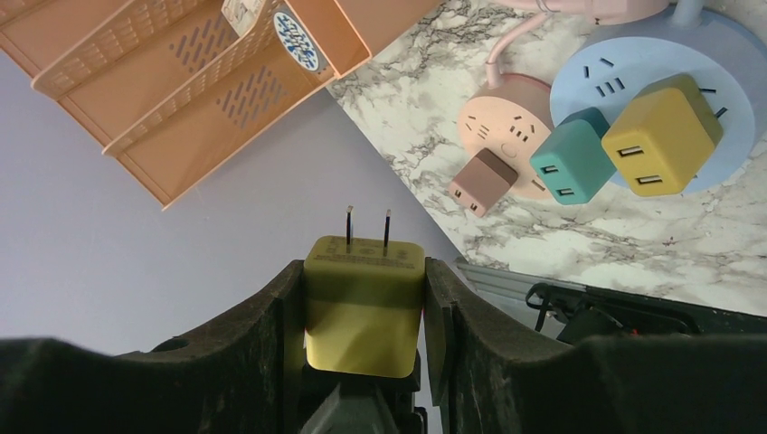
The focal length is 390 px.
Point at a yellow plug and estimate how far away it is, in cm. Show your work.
Location: (661, 139)
Edge pixels: (636, 97), (692, 178)
Span in pixels = sqrt((692 - 636)^2 + (178 - 97)^2) = 98 px
Real span ≈ 4.7 cm
Distance from the camera = focal length * real span / span in pixels = 390 * 4.7 / 98 = 18.7 cm
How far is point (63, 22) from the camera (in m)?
0.425
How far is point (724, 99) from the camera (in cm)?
18.2
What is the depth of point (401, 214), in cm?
66.9
